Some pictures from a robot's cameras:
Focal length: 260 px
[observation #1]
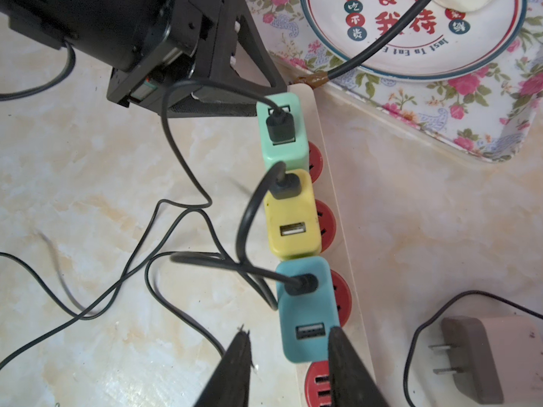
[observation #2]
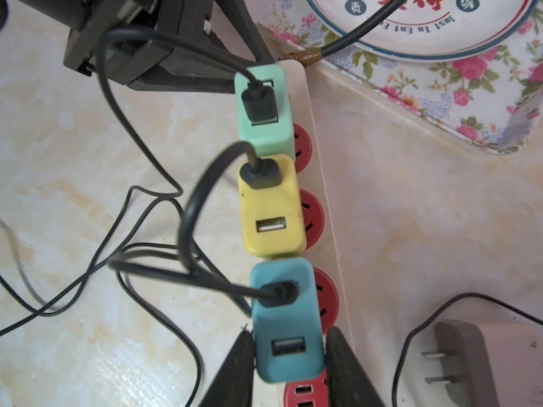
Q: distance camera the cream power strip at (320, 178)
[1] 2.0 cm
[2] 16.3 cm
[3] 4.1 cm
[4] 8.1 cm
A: 2
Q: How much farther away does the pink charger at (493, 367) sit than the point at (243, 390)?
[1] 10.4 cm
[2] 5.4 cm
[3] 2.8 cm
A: 2
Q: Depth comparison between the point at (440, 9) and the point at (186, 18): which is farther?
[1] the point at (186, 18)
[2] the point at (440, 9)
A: 2
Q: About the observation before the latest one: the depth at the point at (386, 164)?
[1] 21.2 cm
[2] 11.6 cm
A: 1
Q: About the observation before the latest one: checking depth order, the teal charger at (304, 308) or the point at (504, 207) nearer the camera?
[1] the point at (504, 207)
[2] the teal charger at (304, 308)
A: 2
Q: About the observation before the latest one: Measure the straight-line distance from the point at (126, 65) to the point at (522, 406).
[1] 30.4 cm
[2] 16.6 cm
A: 1
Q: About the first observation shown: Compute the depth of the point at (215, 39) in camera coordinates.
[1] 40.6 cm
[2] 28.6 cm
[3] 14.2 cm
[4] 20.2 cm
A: 3
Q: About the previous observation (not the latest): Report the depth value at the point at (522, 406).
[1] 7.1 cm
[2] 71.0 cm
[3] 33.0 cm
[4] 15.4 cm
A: 4
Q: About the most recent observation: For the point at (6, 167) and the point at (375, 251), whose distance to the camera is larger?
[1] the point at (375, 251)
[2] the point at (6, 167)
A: 2
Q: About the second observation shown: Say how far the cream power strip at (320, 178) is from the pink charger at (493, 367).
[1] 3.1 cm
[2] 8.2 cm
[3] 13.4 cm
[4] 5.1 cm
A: 3
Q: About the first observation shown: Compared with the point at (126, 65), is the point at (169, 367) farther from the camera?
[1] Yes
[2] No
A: 1
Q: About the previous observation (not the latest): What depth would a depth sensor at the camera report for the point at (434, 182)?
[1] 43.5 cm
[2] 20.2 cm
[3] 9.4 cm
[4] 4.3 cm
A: 2
